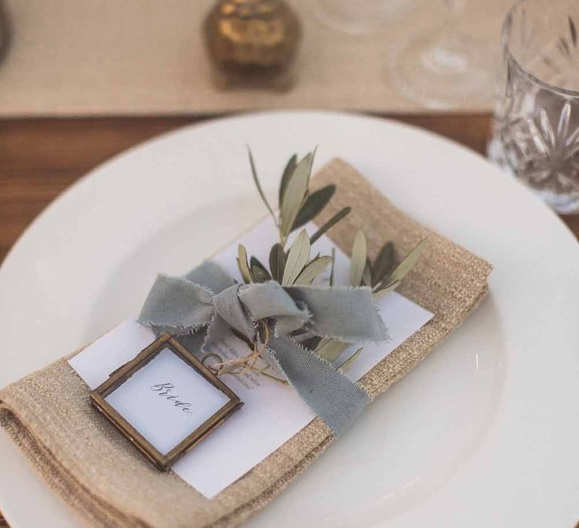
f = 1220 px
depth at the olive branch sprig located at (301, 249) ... 0.580 m.
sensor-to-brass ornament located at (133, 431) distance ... 0.556 m.
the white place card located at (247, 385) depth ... 0.587 m.
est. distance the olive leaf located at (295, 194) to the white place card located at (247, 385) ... 0.101 m.
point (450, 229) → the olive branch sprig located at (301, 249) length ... 0.118 m.
